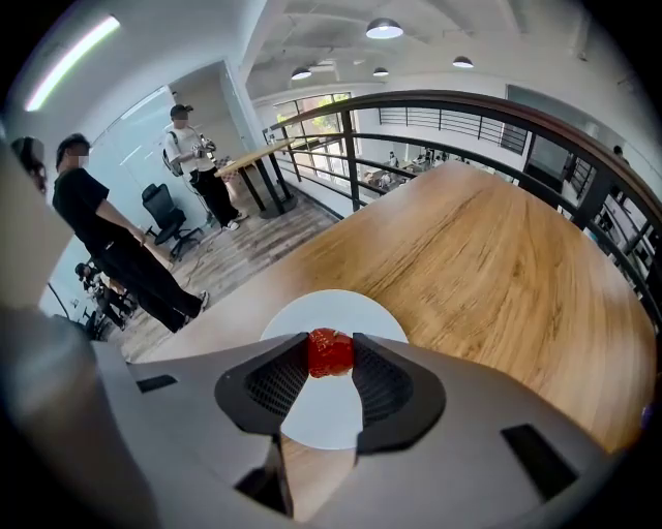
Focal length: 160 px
Seen from the camera, the black railing at pixel (354, 172) lies at a depth of 105.8 cm.
Point (458, 170) lies at roughly 32.1 cm from the camera.
Of point (372, 273) and point (217, 296), the camera is closer to point (372, 273).
In camera coordinates, point (318, 315) has a depth of 17.1 cm.
